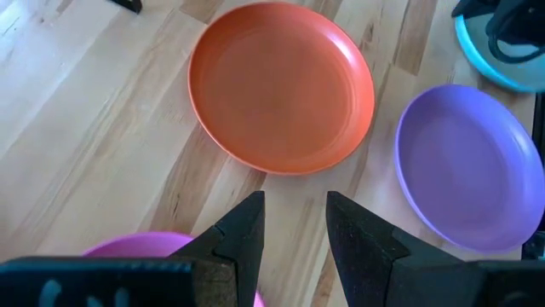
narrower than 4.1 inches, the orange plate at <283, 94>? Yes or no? no
